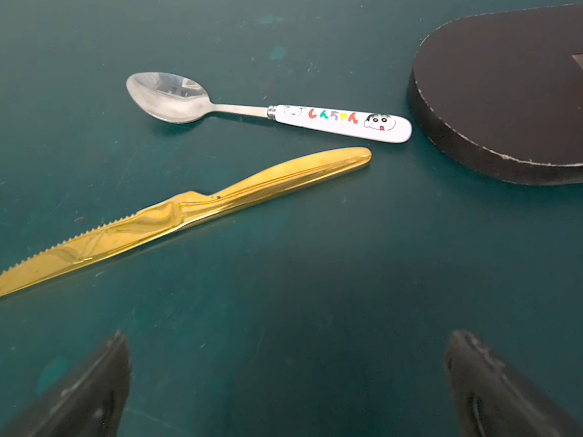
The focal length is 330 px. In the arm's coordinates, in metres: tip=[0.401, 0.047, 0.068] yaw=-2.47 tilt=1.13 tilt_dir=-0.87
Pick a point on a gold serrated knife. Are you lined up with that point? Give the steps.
Gold serrated knife: pixel (160, 221)
Going straight down, the gripper lands at: (283, 390)
Offset right in the image ≈ -0.071 m
Offset up in the image ≈ 0.077 m
Image right, in the arm's axes = (cos(yaw), sin(yaw)) = (cos(-2.47), sin(-2.47)) = (-0.783, -0.622)
Image up, in the arm's axes = (-sin(yaw), cos(yaw)) = (0.622, -0.783)
Move = offset right × image right + offset up × image up = -0.071 × (-0.783, -0.622) + 0.077 × (0.622, -0.783) = (0.103, -0.016) m
Goal = tip + move = (0.401, 0.047) + (0.103, -0.016) = (0.504, 0.031) m
Distance to move = √(0.103² + (-0.016)²) = 0.104 m
Lined up (within 0.02 m)? 0.104 ≥ 0.02, so no
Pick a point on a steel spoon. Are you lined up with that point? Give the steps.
Steel spoon: pixel (167, 99)
Going straight down, the gripper lands at: (283, 390)
Offset right in the image ≈ -0.081 m
Offset up in the image ≈ 0.160 m
Image right, in the arm's axes = (cos(yaw), sin(yaw)) = (cos(-2.47), sin(-2.47)) = (-0.783, -0.622)
Image up, in the arm's axes = (-sin(yaw), cos(yaw)) = (0.622, -0.783)
Move = offset right × image right + offset up × image up = -0.081 × (-0.783, -0.622) + 0.160 × (0.622, -0.783) = (0.163, -0.075) m
Goal = tip + move = (0.401, 0.047) + (0.163, -0.075) = (0.564, -0.028) m
Distance to move = √(0.163² + (-0.075)²) = 0.179 m
Lined up (within 0.02 m)? 0.179 ≥ 0.02, so no
